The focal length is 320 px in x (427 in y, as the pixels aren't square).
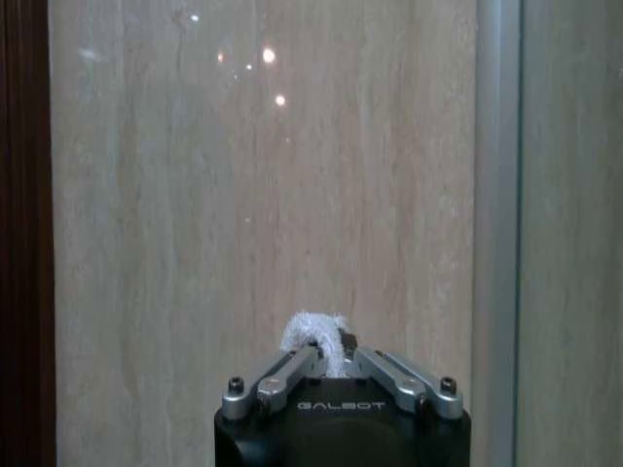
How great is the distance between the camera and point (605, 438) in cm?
35.2

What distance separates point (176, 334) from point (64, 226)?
0.17 meters

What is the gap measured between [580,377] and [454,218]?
0.623 feet

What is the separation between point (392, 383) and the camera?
0.14m

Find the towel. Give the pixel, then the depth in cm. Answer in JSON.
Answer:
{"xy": [316, 334], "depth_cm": 18.5}

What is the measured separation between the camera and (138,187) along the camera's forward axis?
1.235 feet

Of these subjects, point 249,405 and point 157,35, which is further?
point 157,35

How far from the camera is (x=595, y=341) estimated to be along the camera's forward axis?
346mm

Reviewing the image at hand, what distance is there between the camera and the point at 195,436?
38.1cm

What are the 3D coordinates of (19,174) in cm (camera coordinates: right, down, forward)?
(-33.5, -5.7, 35.8)

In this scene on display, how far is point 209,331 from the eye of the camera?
379 millimetres

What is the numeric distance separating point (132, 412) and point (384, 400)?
1.186 feet

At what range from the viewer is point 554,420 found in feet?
1.19

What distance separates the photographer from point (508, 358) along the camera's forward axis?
336 mm

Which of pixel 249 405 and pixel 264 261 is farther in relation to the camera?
pixel 264 261

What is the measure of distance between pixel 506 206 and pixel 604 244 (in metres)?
0.11

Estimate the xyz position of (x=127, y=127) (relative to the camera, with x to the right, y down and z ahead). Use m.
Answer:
(-0.224, -0.102, 0.375)
